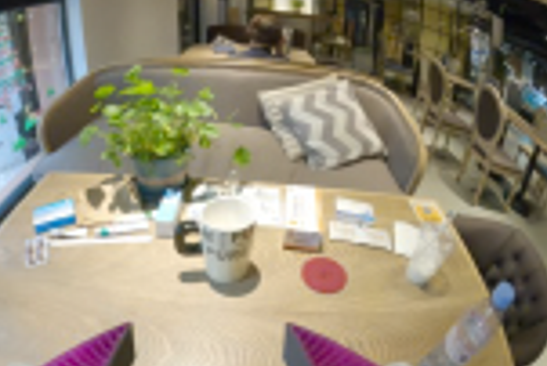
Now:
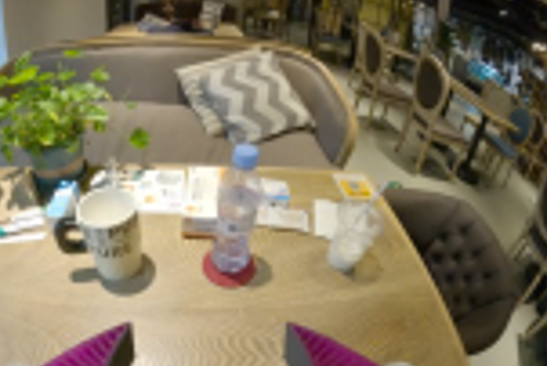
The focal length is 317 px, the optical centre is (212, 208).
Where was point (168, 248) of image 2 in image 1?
[270, 257]
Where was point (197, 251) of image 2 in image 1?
[295, 262]
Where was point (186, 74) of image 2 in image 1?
[268, 98]
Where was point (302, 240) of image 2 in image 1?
[385, 257]
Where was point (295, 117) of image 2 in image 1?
[370, 145]
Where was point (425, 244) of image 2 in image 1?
[485, 267]
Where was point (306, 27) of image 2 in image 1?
[369, 53]
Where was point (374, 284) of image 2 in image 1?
[444, 298]
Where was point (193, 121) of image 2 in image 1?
[274, 144]
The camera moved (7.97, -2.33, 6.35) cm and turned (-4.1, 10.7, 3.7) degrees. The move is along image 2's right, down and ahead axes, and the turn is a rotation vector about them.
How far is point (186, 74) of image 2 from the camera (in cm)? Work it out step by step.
Match in image 1: (268, 98)
Lens distortion: too large to triangulate
Depth ~ 139.5 cm
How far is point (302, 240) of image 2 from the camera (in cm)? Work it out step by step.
Match in image 1: (385, 257)
Lens distortion: too large to triangulate
Depth ~ 59.1 cm
